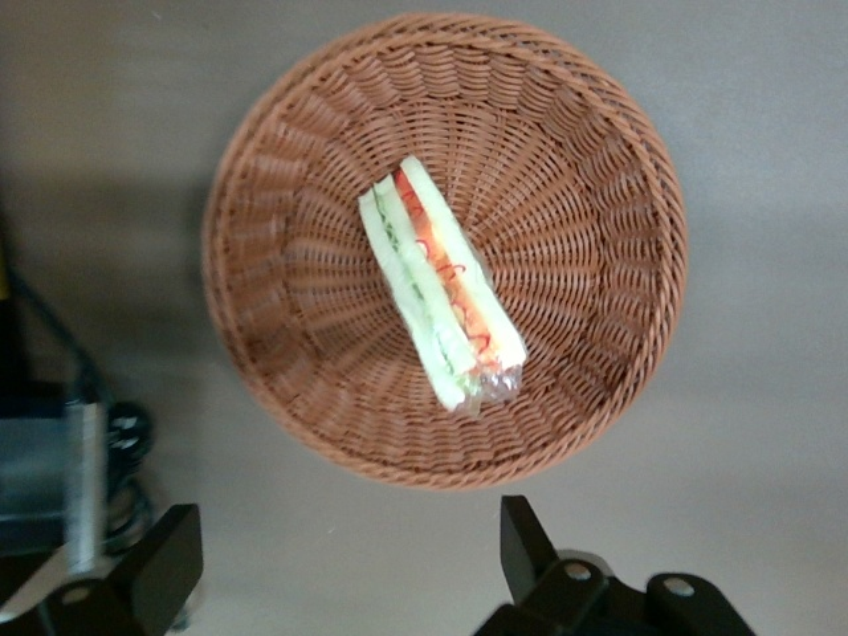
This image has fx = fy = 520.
[INFO] the round wicker basket width across: 29 centimetres
[INFO] the round wicker basket vs the sandwich nearer camera: the sandwich
[INFO] 3D dist the sandwich at (443, 298) to the round wicker basket at (293, 200): 14 centimetres
